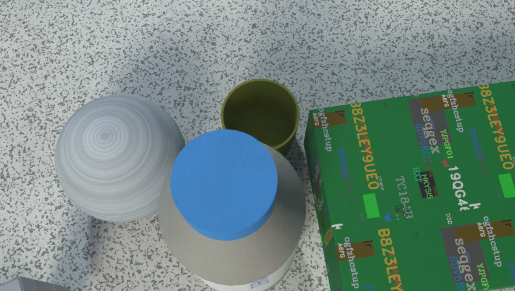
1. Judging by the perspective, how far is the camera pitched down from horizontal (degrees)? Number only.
71
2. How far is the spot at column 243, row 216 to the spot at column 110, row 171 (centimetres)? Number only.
9
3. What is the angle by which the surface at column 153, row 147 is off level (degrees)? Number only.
38
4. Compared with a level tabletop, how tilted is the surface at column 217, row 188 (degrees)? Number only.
0
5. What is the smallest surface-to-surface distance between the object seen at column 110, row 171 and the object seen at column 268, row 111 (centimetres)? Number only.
2
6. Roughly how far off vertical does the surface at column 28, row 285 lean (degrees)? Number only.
0
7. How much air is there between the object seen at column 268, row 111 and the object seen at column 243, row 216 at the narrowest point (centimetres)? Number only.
1
